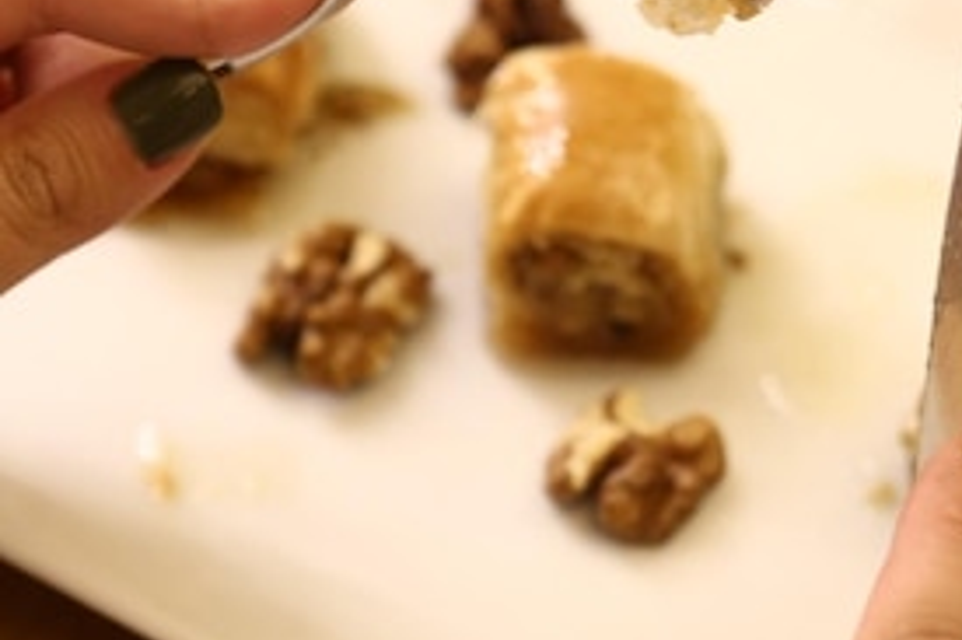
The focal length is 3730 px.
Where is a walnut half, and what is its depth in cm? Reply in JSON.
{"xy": [337, 306], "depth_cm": 64.0}
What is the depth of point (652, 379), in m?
0.652
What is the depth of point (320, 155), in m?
0.681
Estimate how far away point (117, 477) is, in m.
0.632
